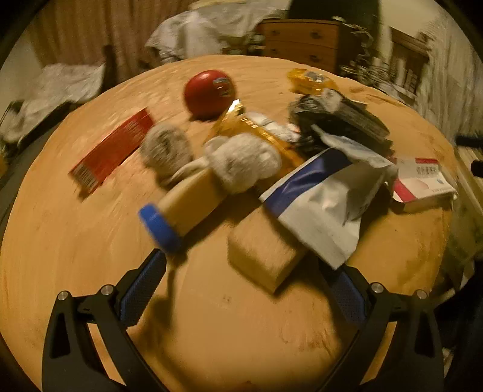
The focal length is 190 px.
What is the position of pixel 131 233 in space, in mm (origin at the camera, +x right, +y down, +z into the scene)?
(-107, 32, 153)

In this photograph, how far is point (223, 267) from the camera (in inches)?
5.18

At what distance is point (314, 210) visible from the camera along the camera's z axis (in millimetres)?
90

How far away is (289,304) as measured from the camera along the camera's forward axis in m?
0.109

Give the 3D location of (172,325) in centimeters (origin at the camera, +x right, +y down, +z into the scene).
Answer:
(-4.9, 8.8, 10.0)

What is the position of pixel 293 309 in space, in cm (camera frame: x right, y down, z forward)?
(3.4, 7.5, 10.6)

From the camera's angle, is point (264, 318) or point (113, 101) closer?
point (264, 318)

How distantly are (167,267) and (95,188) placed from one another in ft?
0.548

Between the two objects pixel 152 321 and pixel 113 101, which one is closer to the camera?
pixel 152 321

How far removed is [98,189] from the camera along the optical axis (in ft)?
0.630

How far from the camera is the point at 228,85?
223mm

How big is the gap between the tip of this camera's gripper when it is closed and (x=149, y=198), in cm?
11.3

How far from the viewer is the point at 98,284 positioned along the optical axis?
0.117 m

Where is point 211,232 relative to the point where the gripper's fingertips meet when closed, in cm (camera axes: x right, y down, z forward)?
(-2.6, -0.8, 1.8)

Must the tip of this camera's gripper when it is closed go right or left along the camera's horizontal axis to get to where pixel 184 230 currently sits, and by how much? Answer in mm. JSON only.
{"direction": "left", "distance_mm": 42}

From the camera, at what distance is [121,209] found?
0.171 m

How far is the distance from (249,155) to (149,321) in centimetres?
13.8

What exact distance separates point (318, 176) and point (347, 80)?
21.11 inches

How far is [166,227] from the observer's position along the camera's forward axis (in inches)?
4.50

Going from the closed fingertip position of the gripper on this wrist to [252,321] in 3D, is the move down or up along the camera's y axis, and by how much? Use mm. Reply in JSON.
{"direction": "down", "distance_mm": 48}

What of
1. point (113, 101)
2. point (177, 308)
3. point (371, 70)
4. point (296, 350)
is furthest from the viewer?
point (371, 70)

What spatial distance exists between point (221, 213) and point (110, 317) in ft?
0.392

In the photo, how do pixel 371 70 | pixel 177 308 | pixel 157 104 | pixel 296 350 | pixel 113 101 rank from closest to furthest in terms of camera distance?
pixel 296 350, pixel 177 308, pixel 157 104, pixel 113 101, pixel 371 70

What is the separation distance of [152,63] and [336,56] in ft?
6.378

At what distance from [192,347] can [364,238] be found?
158 mm

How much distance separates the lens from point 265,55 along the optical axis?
1357 millimetres

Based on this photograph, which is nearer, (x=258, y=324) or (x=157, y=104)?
(x=258, y=324)
